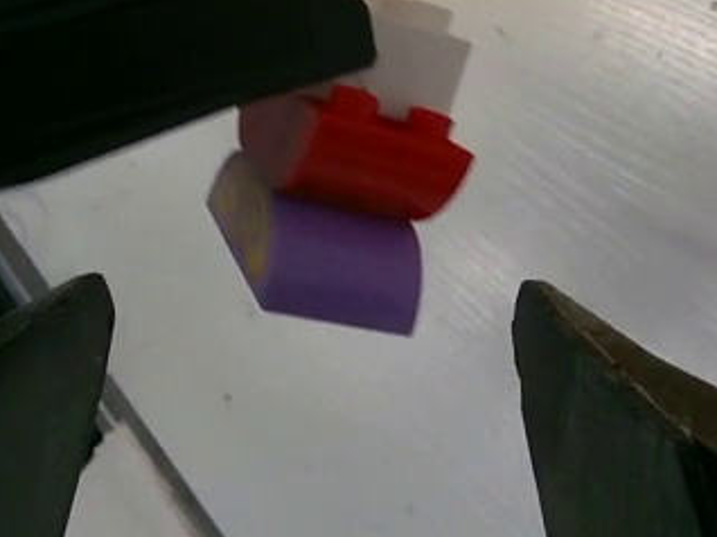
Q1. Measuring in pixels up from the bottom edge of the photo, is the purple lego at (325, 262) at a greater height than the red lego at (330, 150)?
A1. no

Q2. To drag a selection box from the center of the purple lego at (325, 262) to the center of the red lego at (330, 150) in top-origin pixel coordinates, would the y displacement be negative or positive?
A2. negative

